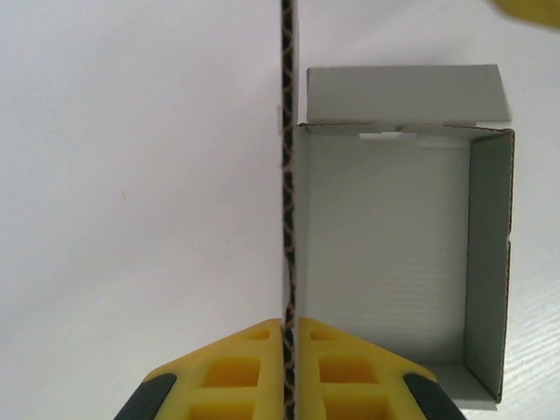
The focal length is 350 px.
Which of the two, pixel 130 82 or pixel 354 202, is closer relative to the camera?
pixel 354 202

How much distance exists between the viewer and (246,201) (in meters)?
0.24

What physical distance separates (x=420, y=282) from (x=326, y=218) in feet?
0.23

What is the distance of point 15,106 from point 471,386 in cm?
39.3

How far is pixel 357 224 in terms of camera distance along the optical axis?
217 millimetres

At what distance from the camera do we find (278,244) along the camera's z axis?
238 millimetres

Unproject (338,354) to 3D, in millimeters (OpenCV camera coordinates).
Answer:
(12, 30, 71)

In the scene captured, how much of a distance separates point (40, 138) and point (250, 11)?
0.649ft

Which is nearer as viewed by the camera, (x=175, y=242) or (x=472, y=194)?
(x=472, y=194)

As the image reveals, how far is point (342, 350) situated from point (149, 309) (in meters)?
0.21

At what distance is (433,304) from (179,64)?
0.810ft

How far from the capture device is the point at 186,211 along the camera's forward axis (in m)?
0.25

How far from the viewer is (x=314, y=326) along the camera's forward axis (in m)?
0.08

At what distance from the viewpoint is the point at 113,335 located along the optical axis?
0.832 feet

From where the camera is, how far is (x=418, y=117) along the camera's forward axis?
0.19 meters

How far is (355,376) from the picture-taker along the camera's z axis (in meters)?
0.07

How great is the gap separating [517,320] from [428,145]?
119 mm

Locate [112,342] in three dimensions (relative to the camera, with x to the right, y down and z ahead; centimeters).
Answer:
(-12.5, 9.8, 25.3)

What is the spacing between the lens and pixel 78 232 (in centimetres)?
26.5

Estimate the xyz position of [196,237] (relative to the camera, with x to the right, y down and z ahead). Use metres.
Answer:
(-0.060, 0.020, 0.249)

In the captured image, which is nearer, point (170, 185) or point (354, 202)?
point (354, 202)
